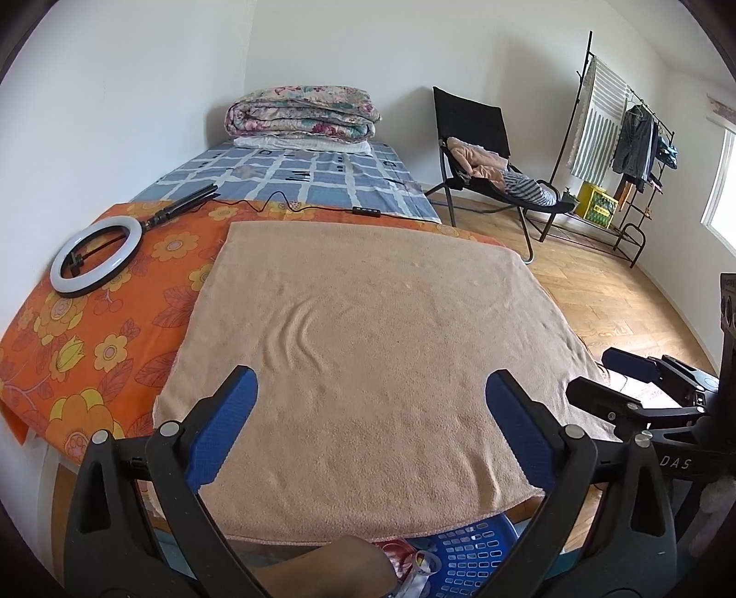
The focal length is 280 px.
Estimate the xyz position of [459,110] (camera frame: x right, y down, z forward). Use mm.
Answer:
(557, -1113, 1436)

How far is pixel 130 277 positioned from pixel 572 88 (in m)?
2.683

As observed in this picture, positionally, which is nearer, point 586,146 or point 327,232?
point 327,232

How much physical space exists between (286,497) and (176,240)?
0.491 metres

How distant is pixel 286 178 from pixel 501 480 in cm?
92.7

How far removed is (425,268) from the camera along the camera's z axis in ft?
1.669

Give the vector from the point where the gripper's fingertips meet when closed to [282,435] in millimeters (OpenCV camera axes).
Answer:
(-84, 107, 111)

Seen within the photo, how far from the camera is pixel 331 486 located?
0.213m

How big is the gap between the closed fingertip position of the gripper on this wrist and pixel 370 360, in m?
0.207

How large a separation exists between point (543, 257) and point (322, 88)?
148.8 cm

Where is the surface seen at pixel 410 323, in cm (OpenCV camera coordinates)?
(5.8, 4.7, 39.4)

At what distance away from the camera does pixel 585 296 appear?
1.215 meters

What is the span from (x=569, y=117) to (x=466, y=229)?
142.8cm

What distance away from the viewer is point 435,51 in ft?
4.227

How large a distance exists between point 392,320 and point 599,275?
1902 millimetres

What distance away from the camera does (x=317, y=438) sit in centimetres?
24.8

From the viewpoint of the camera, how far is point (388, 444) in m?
0.256

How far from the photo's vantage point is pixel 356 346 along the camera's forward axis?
34.4 cm

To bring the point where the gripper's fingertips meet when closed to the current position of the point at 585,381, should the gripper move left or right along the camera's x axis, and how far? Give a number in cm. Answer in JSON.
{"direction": "right", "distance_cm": 12.6}

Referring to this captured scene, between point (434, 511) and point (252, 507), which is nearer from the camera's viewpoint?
point (252, 507)

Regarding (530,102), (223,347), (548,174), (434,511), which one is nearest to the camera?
(434,511)

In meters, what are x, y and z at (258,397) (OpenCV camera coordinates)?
(-0.115, 0.112, 0.266)

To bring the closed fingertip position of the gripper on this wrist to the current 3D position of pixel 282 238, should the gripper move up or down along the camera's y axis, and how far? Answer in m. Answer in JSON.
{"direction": "up", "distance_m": 0.128}

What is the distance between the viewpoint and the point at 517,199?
1034 millimetres

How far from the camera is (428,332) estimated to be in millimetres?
386

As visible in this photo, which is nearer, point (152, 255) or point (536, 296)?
point (152, 255)

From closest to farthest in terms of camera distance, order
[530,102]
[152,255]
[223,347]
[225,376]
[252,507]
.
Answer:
[252,507] < [225,376] < [223,347] < [152,255] < [530,102]
